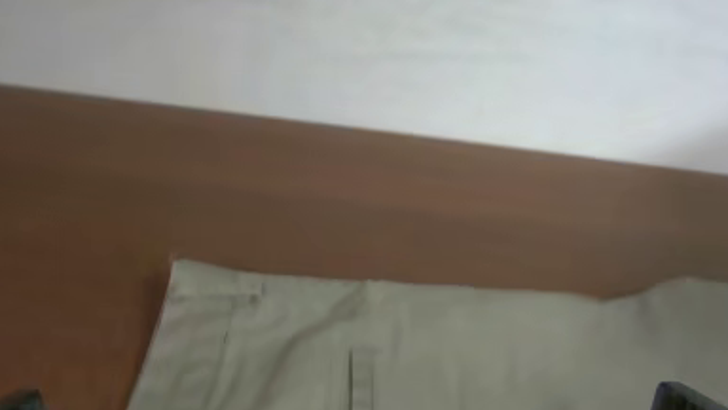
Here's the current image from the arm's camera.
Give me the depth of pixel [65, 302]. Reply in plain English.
That's 35.2 cm.
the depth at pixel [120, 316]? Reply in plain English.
That's 34.9 cm.
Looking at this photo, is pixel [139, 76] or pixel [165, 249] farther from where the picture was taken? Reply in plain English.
I think pixel [139, 76].
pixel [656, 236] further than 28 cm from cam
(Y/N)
Y
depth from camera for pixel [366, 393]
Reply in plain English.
Around 32.5 cm.
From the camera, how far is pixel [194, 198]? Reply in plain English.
Somewhere near 47.1 cm.
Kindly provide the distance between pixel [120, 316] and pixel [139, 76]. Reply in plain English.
Around 32.8 cm.
